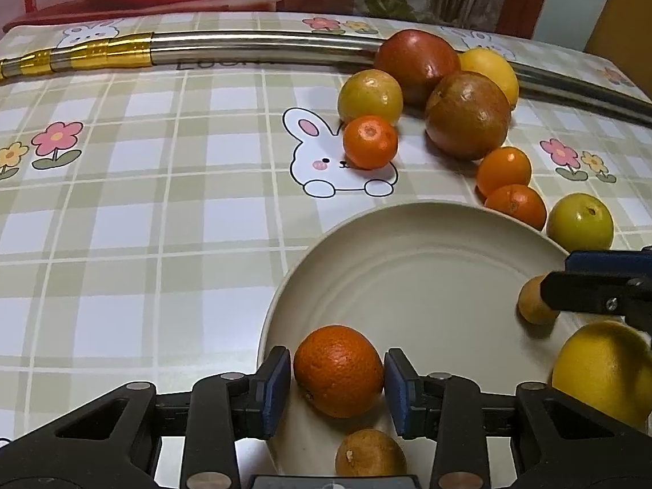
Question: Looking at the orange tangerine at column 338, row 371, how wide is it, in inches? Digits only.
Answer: 1.2

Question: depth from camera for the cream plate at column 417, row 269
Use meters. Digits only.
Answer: 0.212

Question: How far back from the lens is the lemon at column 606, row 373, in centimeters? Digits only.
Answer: 14.5

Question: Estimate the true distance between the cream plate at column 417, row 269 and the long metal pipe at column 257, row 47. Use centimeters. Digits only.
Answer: 22.8

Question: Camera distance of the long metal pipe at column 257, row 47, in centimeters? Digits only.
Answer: 31.3

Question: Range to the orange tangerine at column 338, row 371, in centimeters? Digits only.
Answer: 13.9

